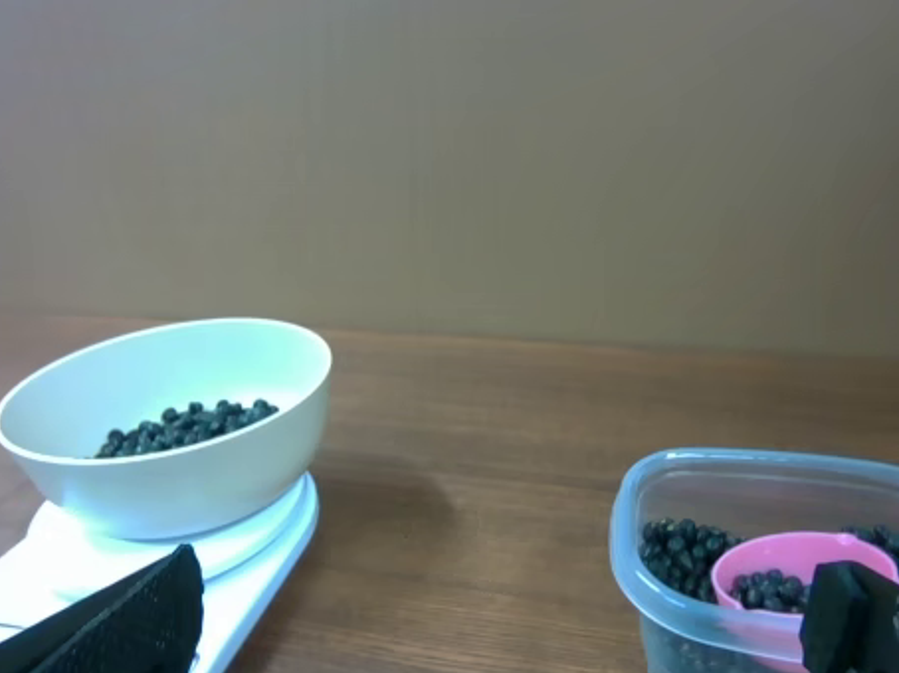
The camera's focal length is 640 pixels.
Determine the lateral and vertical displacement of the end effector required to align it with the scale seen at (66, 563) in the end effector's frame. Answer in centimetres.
Left: 22.7 cm, down: 15.7 cm
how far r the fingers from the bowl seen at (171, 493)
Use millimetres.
257 mm
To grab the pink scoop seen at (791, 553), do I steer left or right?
Right
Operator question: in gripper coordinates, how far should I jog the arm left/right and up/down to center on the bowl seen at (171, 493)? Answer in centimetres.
Left: 16.0 cm, down: 11.0 cm
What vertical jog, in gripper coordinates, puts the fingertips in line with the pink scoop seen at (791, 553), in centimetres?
Down: 14.1 cm
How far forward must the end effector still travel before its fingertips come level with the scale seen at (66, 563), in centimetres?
17.4 cm
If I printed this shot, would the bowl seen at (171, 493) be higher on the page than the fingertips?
Yes
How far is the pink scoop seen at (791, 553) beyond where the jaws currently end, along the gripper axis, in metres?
0.166 m
